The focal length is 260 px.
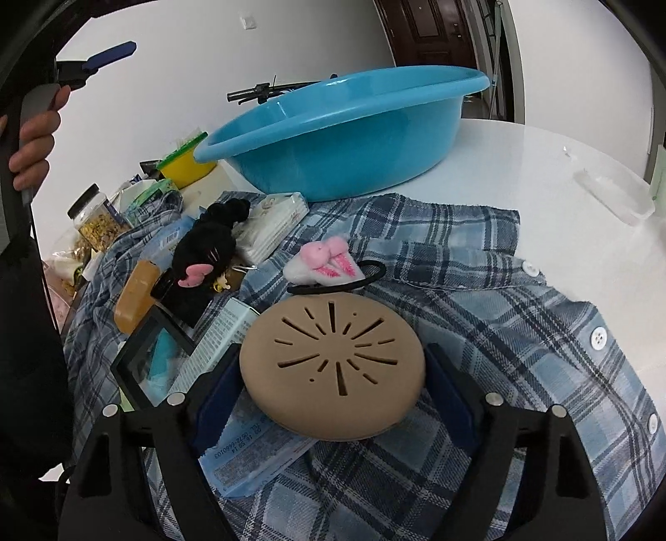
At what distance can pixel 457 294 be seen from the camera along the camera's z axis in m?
0.133

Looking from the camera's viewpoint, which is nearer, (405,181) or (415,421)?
(415,421)

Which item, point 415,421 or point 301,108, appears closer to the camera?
point 415,421

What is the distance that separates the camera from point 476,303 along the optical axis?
0.124m

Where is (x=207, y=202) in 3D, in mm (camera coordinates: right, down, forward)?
(-202, -123, 369)

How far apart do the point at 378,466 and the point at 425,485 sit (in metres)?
0.023

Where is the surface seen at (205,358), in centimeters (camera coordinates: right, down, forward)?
(-6.5, 4.1, 11.5)

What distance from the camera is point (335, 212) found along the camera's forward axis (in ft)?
0.723

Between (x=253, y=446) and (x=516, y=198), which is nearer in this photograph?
(x=253, y=446)

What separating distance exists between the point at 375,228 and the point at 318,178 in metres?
0.063

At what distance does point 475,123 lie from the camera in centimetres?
28.9

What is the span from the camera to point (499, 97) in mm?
1801

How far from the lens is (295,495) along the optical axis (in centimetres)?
8.2

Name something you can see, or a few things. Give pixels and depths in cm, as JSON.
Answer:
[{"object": "blue packet", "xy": [249, 449], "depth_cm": 8.7}, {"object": "tan round slotted disc", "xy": [333, 370], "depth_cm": 9.1}, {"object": "plaid shirt", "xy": [499, 316], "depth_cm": 11.3}, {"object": "pink bunny hair clip", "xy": [325, 261], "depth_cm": 14.3}, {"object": "tan bar", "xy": [137, 295], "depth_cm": 15.2}, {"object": "black plush toy", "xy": [207, 249], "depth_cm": 15.8}]

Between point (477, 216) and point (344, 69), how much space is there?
223.8cm

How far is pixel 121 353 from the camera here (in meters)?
0.140

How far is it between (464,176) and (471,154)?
0.180 feet

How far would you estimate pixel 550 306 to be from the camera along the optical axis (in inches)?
3.86
